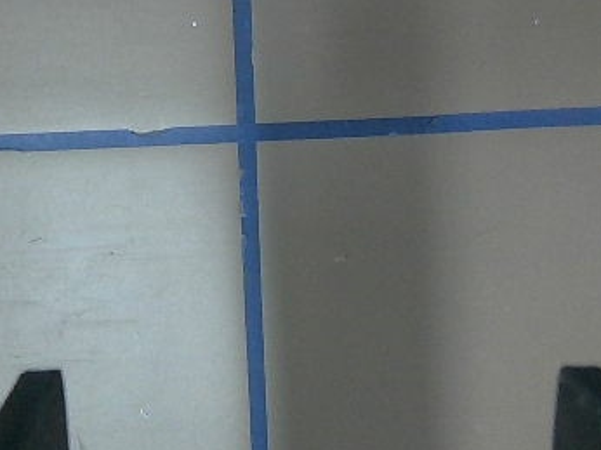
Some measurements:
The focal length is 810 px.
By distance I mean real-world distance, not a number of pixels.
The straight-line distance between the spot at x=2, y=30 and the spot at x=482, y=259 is 286 millimetres.
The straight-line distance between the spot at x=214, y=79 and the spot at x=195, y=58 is 15 millimetres.
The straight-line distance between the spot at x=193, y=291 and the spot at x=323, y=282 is 73 millimetres.
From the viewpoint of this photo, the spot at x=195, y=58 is 421 millimetres away.
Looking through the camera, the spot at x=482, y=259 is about 459 millimetres away.
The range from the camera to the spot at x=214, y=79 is 424 millimetres.
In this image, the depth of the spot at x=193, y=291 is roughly 452 millimetres.
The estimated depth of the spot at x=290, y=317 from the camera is 460 millimetres.
